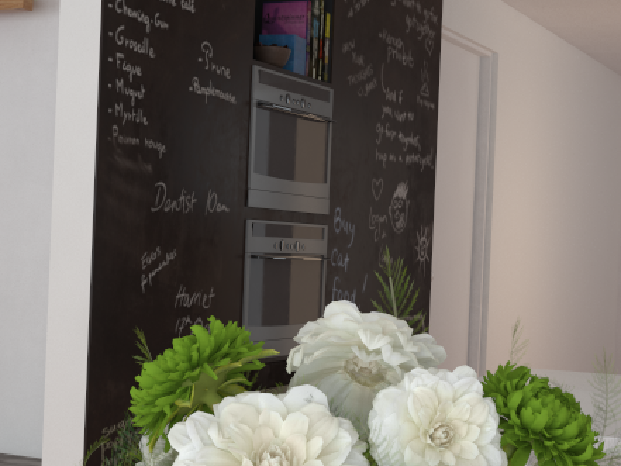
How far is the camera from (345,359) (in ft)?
2.30

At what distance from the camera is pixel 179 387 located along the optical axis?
0.69 meters

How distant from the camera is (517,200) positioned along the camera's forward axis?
6.68 m

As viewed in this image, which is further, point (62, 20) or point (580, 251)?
point (580, 251)

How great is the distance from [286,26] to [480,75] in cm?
204

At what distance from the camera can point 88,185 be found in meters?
3.40

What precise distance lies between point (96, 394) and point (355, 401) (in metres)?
2.79

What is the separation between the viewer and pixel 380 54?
5.01 m

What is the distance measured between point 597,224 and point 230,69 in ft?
15.8

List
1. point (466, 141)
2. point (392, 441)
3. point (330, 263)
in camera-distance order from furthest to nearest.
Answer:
point (466, 141) → point (330, 263) → point (392, 441)

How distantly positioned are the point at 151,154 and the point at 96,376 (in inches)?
25.9

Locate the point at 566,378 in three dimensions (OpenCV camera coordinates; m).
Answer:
(0.65, 0.37, 3.15)

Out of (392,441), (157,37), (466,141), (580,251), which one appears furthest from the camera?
(580,251)

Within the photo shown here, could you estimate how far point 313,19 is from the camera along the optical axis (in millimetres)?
4533

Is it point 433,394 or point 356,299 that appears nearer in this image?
point 433,394

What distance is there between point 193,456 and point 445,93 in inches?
213

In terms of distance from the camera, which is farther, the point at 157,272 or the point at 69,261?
the point at 157,272

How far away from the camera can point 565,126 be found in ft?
24.5

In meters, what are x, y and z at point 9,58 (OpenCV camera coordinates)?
(-1.00, -0.58, 4.23)

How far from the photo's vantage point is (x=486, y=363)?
6.31m

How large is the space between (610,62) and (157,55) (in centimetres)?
513

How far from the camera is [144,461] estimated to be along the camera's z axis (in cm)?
66

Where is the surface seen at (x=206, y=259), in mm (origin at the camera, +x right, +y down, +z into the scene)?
(-320, 83, 3890)
